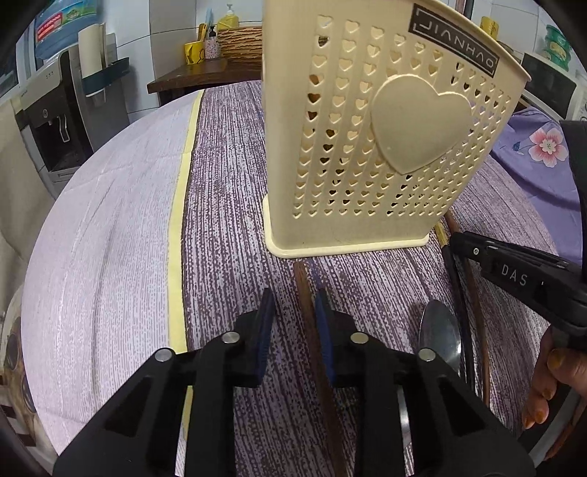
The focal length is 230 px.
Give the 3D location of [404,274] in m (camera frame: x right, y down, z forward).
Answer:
(0.080, 0.027, 0.147)

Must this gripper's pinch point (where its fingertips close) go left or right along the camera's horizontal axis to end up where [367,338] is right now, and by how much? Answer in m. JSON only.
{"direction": "right", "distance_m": 0.028}

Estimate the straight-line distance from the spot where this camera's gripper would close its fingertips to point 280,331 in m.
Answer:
0.023

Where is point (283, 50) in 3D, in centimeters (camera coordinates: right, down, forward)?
(-0.3, -5.8, 5.2)

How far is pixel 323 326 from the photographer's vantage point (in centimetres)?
9.5

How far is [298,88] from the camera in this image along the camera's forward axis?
0.064 metres

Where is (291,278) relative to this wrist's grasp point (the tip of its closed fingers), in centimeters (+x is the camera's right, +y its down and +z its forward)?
(-0.1, -0.9, 0.9)

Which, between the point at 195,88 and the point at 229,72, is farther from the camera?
the point at 195,88

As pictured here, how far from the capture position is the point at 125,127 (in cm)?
62.8

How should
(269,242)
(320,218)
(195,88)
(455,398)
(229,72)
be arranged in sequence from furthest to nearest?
(195,88), (229,72), (269,242), (320,218), (455,398)

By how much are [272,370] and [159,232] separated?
12.6 centimetres

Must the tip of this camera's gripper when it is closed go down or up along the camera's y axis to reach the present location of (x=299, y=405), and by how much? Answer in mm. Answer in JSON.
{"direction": "down", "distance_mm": 52}

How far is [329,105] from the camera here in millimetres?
70

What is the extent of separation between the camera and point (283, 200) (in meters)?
0.112

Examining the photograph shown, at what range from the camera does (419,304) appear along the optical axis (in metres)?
0.132

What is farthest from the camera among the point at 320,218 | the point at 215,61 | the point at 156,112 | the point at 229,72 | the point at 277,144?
the point at 215,61

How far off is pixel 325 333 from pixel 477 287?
0.499 feet

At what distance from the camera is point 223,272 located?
0.138m

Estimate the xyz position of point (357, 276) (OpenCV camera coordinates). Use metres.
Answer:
(0.043, 0.026, 0.144)

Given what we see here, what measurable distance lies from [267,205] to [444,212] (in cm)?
13.4

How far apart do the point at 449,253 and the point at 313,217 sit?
127mm

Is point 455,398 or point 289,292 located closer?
point 455,398

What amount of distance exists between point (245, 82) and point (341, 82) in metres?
0.414

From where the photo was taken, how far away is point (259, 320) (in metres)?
0.089

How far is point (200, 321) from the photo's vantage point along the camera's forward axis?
117mm

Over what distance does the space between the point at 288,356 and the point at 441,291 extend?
0.390 feet

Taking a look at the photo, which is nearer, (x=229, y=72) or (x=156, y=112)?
(x=156, y=112)
